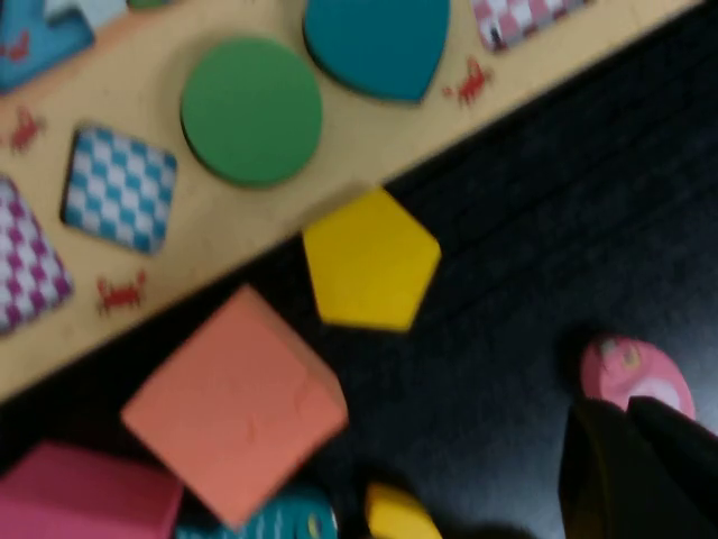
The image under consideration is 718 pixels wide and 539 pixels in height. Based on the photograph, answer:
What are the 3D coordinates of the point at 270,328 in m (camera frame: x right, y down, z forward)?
(-0.021, 0.012, 0.155)

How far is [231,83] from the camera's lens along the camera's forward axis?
166 millimetres

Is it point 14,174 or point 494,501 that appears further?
point 494,501

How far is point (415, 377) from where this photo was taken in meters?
0.185

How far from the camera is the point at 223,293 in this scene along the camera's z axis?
0.583 ft

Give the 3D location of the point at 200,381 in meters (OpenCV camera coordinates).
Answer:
(-0.036, 0.023, 0.152)

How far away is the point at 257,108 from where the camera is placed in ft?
0.547

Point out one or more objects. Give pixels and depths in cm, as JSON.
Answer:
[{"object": "board", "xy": [223, 243], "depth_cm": 17.5}]

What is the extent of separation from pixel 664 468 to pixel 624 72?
5.20 inches

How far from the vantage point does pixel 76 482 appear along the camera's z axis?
0.160 m

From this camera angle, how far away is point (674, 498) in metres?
0.081

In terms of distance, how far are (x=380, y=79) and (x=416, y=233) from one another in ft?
0.129

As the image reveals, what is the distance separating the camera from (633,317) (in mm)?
192

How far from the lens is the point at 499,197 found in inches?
7.30

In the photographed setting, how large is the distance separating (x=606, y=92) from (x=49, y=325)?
15.8 centimetres

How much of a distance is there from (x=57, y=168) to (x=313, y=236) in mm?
65
